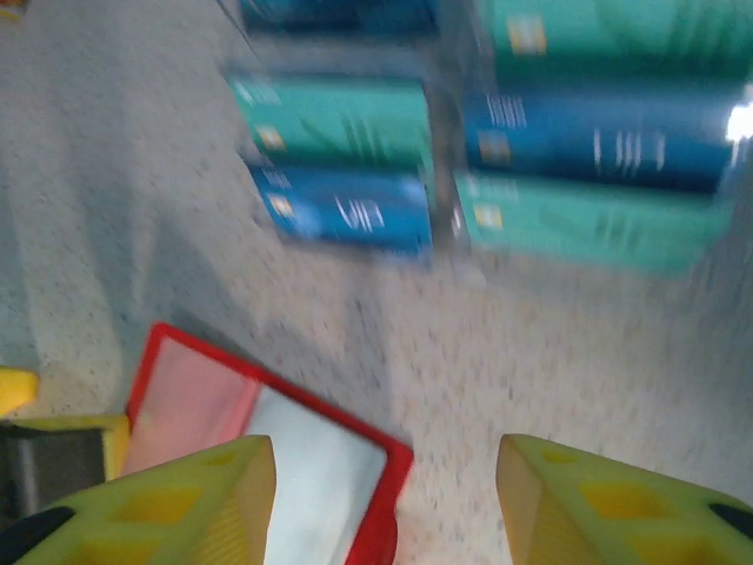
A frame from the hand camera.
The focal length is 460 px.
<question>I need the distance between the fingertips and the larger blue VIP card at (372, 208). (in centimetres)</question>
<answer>12.4cm.</answer>
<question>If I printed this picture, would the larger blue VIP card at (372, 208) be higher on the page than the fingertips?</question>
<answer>Yes.</answer>
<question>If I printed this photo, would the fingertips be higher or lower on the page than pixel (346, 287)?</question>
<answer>Lower.</answer>
